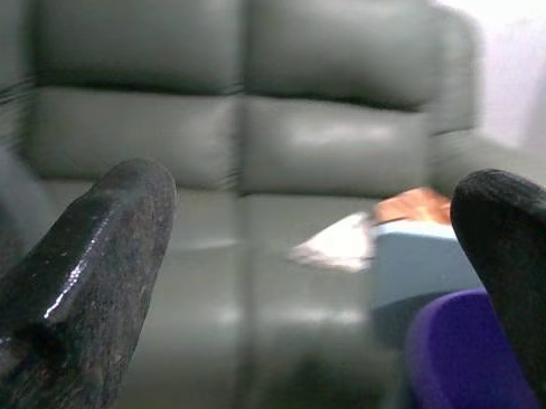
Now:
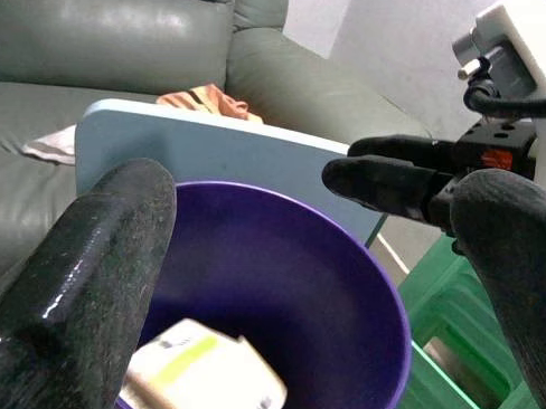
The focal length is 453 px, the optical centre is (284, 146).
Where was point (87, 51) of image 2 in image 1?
[319, 166]
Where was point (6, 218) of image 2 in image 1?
[300, 311]
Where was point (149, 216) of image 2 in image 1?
on the gripper
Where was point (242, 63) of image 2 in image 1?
[446, 164]
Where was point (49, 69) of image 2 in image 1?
[291, 183]
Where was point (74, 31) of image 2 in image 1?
[309, 151]
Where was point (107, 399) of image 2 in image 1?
on the gripper
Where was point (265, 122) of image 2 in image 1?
hidden
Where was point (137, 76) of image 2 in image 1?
[357, 183]
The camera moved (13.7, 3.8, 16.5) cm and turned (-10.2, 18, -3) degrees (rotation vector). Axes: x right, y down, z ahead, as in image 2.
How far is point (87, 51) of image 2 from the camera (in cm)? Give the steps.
Match in image 1: (319, 166)
Lens distortion: small
Corrected for the turn = (319, 166) rotated by (10.2, -18, 3) degrees = (175, 82)
Disparity in x = 175 - 87 = 88 px
Pixels from centre = 175 - 284 = -109 px
Depth = (focal length * move right - pixels from centre * move ahead) / disparity = (453 * 13.7 - (-109) * 16.5) / 88 = (6206.1 - (-1798.5)) / 88 = 8004.6 / 88 = 91.0 cm
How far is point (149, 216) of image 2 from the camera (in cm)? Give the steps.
Match in image 1: it moves with the camera, so can't triangulate
Depth by eye: about 8.2 cm
